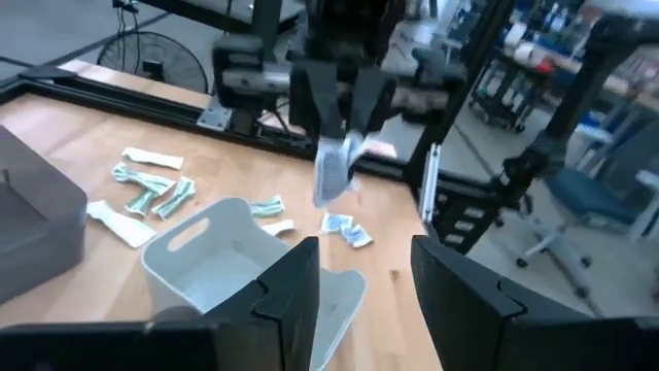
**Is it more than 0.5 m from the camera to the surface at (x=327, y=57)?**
no

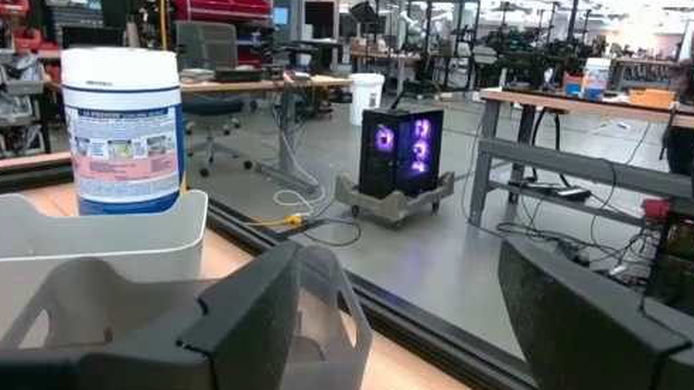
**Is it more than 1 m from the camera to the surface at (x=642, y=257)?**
yes

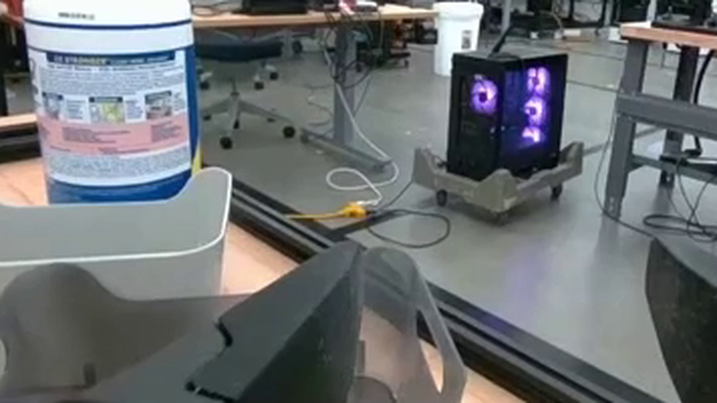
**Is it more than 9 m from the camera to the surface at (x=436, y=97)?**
no

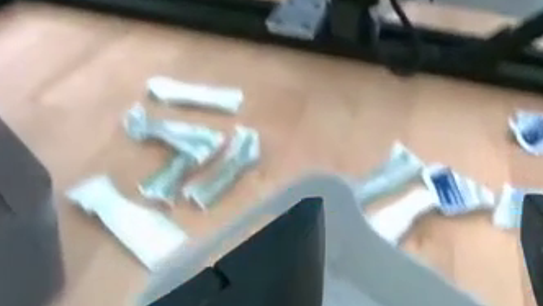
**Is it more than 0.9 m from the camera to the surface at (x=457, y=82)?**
no

